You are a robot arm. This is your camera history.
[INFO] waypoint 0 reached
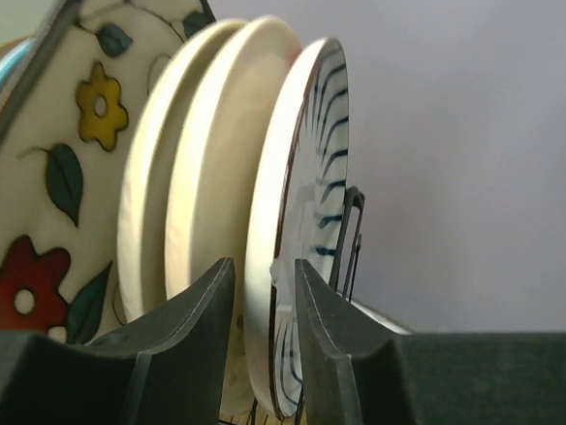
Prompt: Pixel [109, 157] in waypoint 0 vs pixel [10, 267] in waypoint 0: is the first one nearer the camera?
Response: no

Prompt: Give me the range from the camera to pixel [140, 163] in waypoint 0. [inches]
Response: 5.2

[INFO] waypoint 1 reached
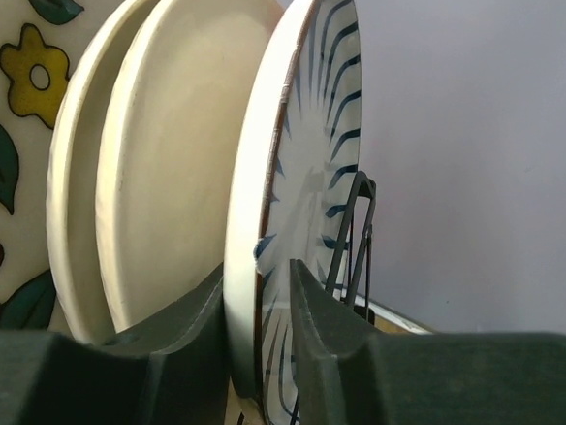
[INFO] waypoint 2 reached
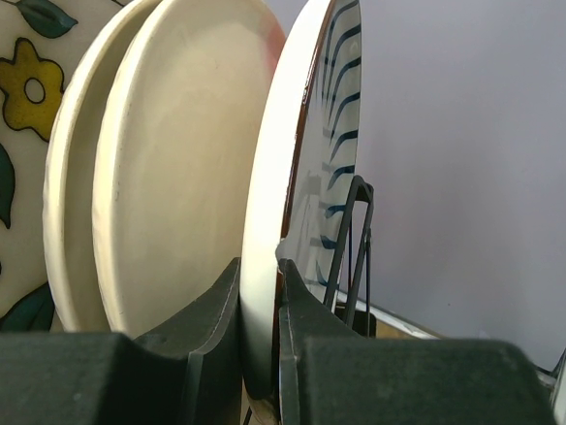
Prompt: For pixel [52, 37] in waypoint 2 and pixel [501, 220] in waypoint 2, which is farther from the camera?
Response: pixel [501, 220] in waypoint 2

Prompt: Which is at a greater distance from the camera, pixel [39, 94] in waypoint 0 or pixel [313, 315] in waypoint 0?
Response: pixel [39, 94] in waypoint 0

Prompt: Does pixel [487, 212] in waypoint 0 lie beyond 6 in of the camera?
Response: yes

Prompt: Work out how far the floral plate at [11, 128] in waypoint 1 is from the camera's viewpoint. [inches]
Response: 5.0

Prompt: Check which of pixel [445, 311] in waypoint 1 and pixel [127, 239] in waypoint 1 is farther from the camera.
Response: pixel [445, 311] in waypoint 1

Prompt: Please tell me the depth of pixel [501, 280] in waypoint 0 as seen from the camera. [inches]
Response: 16.7

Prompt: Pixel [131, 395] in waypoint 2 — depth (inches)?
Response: 1.6

